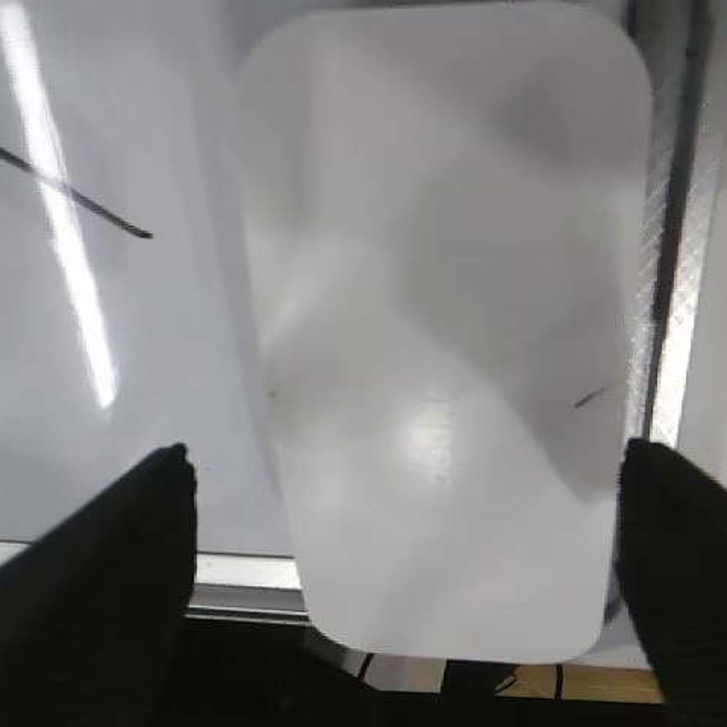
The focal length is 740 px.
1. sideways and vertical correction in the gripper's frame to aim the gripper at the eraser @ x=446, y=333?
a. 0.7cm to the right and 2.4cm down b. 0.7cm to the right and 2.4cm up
b. 0.7cm to the right and 2.4cm up
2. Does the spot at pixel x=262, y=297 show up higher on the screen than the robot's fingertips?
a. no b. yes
b. yes
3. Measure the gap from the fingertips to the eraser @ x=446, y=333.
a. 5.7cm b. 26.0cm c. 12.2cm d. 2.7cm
d. 2.7cm
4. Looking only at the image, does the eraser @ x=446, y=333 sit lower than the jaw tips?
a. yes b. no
b. no
